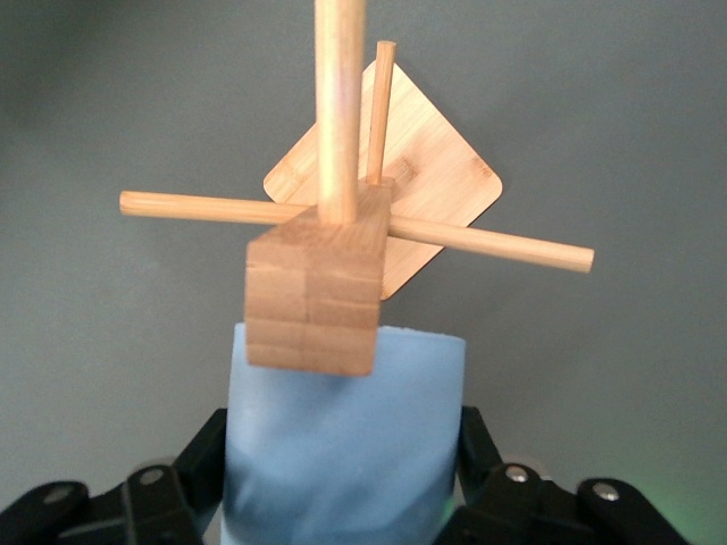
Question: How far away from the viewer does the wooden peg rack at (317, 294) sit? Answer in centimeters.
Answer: approximately 8 cm

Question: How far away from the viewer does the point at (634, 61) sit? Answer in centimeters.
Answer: approximately 38 cm

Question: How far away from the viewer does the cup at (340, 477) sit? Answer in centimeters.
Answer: approximately 11 cm

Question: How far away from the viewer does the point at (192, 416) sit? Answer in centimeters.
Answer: approximately 49 cm

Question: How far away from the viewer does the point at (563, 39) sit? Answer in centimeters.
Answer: approximately 38 cm

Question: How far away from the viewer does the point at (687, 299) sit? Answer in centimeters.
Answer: approximately 43 cm

